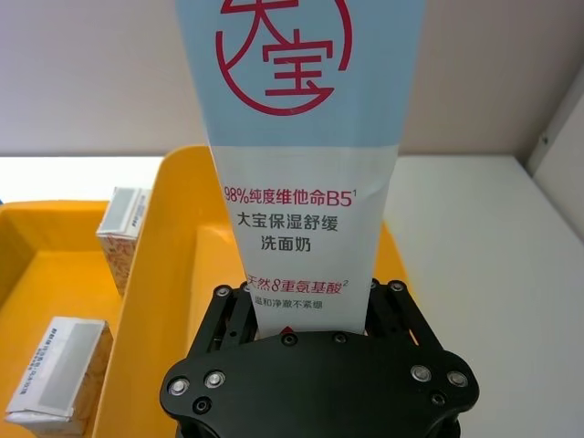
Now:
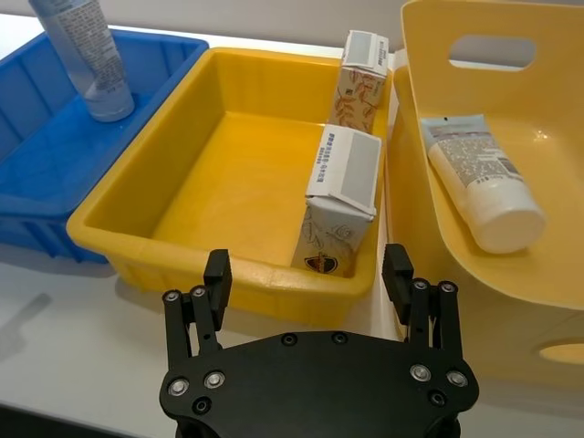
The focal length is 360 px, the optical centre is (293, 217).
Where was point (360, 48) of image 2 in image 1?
[117, 212]
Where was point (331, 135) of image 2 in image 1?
[53, 330]
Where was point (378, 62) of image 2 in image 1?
[132, 223]
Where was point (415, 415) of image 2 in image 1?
on the gripper
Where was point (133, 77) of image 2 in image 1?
out of view
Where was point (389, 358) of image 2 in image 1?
on the gripper
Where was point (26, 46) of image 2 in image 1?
out of view
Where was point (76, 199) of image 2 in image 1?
out of view
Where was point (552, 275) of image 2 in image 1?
hidden
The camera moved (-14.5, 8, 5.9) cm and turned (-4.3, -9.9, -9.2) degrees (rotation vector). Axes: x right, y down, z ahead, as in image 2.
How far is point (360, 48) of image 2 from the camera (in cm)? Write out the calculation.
Same point in image 1: (117, 212)
Lens distortion: small
Corrected for the turn = (117, 212) rotated by (4.3, 9.9, 9.2) degrees = (193, 164)
Parallax in x = 193 - 360 = -167 px
Pixels from centre = 193 - 293 = -100 px
Depth = (focal length · move right - pixels from centre · move ahead) / parallax = (360 · (-14.5) - (-100) · 5.9) / (-167) = (-5220 - (-590)) / (-167) = -4630 / (-167) = 27.7 cm
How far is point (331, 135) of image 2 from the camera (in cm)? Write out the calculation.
Same point in image 1: (53, 330)
Lens distortion: small
Corrected for the turn = (53, 330) rotated by (4.3, 9.9, 9.2) degrees = (126, 261)
Parallax in x = 126 - 331 = -205 px
Pixels from centre = 126 - 293 = -167 px
Depth = (focal length · move right - pixels from centre · move ahead) / parallax = (360 · (-14.5) - (-167) · 5.9) / (-205) = (-5220 - (-985.3)) / (-205) = -4234.7 / (-205) = 20.7 cm
